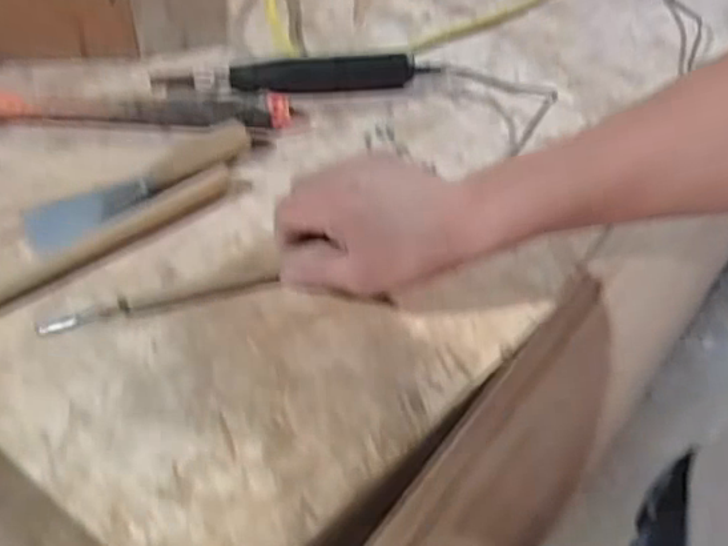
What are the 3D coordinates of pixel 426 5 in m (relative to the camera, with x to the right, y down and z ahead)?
(0.054, -0.231, 0.717)

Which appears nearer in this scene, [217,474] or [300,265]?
[217,474]

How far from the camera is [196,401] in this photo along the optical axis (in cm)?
49.6

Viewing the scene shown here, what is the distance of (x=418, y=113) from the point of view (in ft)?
2.104

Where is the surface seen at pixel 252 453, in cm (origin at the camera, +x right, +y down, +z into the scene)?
(-6.5, 10.4, 47.7)

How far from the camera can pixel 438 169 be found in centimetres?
61.6

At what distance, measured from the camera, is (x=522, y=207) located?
472 mm

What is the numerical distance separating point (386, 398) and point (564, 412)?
105 mm

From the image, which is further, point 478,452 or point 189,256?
point 189,256

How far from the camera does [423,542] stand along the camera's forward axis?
0.417 m

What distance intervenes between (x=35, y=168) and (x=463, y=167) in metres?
0.314

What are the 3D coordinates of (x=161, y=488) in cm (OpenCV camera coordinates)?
(-11.5, 12.2, 46.7)

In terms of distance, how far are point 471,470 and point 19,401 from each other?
0.886ft

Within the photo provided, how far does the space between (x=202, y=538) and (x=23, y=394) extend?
0.471 ft

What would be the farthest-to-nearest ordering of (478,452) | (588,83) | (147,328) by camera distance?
(588,83), (147,328), (478,452)

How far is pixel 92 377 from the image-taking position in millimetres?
500

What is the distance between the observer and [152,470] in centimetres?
47.0

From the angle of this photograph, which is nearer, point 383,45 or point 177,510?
point 177,510

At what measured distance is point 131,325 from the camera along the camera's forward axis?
20.53 inches

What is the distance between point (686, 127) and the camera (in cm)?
43.9

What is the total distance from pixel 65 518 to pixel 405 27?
470mm

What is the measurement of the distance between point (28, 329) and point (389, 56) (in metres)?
0.337

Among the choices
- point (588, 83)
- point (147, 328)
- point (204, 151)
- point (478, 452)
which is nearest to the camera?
point (478, 452)
